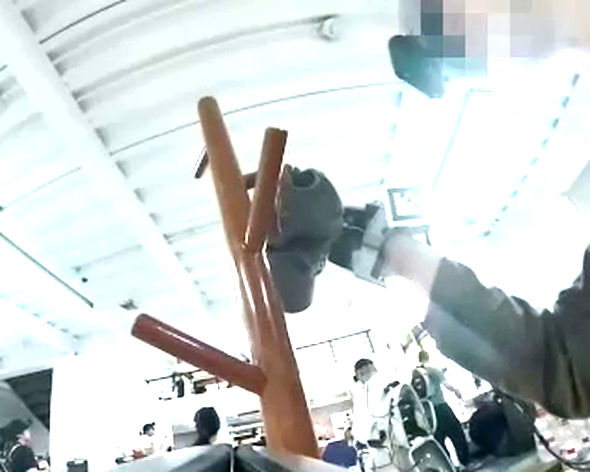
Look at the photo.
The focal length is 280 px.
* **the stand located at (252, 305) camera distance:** 0.2 metres
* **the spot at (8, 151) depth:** 1.2 metres
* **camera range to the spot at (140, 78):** 1.3 metres
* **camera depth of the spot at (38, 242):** 1.7 metres
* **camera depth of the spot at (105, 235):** 1.9 metres
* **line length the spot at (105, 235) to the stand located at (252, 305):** 2.2 metres
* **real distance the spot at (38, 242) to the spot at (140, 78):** 1.5 metres
